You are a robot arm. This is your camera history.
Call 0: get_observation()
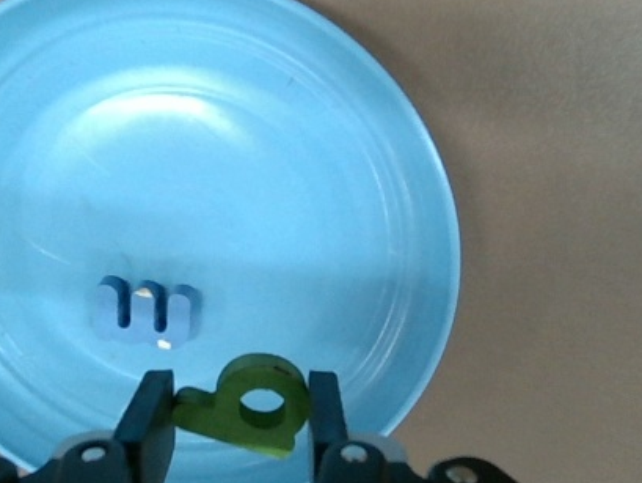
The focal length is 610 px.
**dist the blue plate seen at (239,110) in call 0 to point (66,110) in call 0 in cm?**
6 centimetres

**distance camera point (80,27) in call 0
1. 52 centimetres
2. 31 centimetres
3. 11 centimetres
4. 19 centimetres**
4. 19 centimetres

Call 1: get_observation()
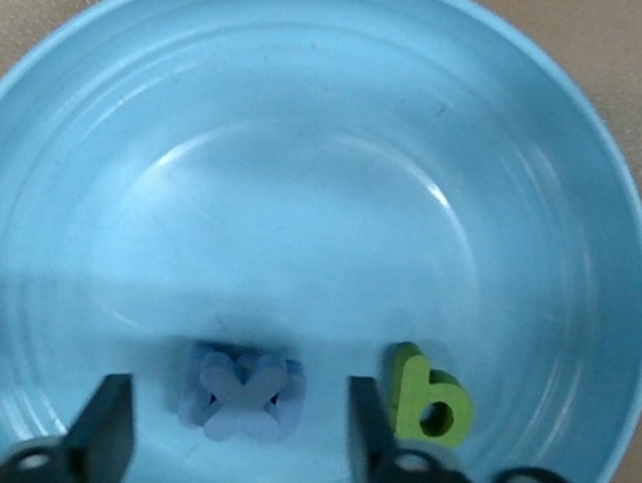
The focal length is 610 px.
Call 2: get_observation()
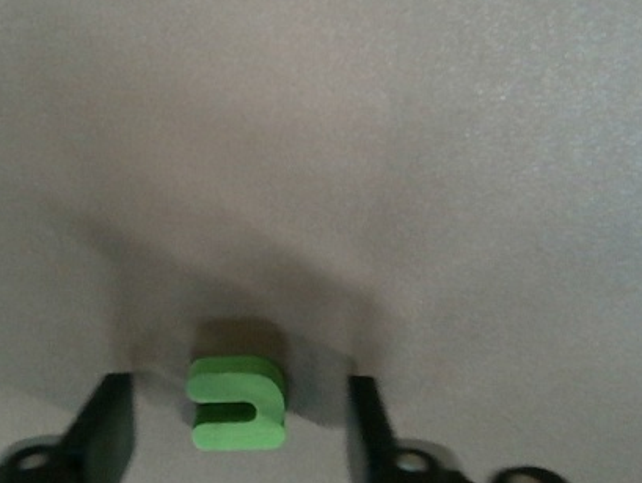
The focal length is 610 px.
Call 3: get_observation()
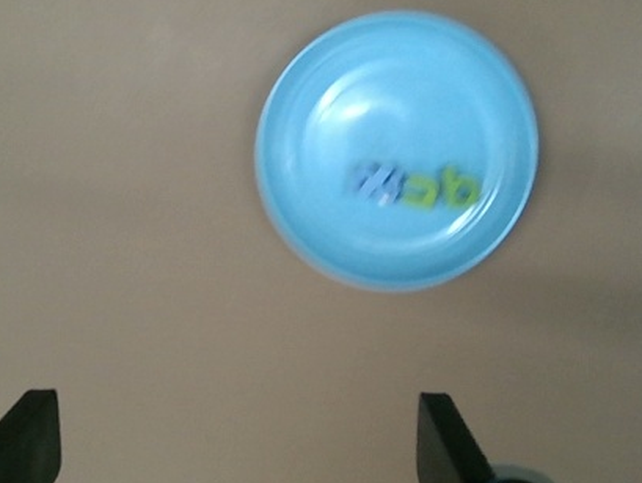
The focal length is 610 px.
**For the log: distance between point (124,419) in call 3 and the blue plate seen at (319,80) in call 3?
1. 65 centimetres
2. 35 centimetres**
2. 35 centimetres

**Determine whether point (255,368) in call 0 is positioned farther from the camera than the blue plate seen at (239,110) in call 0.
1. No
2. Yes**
1. No

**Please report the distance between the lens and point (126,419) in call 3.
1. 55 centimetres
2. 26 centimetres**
1. 55 centimetres

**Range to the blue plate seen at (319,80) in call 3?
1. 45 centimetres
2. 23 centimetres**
1. 45 centimetres

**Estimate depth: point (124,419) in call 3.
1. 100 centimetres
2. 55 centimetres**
2. 55 centimetres

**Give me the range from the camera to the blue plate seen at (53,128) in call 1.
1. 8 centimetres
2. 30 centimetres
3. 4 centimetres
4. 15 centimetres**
4. 15 centimetres

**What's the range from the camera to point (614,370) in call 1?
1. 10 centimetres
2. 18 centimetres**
2. 18 centimetres

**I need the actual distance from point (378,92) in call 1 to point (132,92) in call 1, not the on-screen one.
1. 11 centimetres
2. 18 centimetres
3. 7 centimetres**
3. 7 centimetres

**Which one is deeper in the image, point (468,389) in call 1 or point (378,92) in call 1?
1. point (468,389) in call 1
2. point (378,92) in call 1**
1. point (468,389) in call 1

